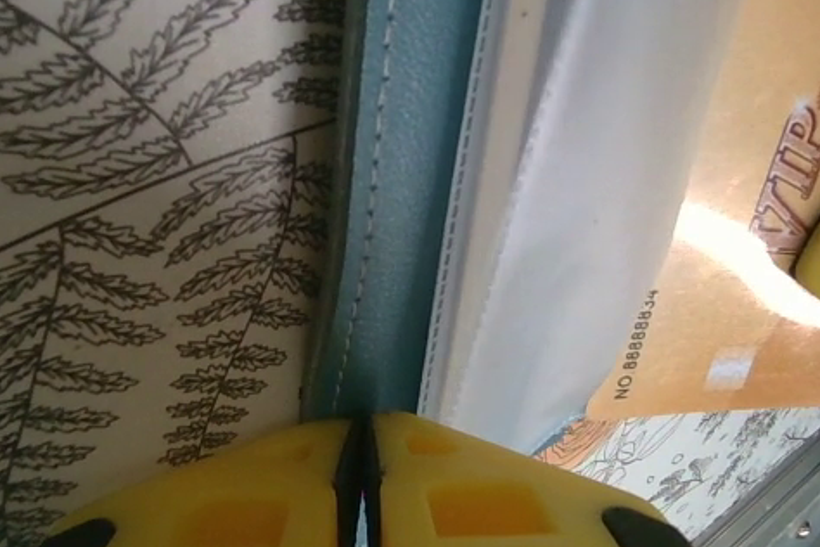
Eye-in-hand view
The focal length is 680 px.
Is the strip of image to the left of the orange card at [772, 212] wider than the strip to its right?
yes
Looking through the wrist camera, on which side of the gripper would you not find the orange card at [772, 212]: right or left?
left
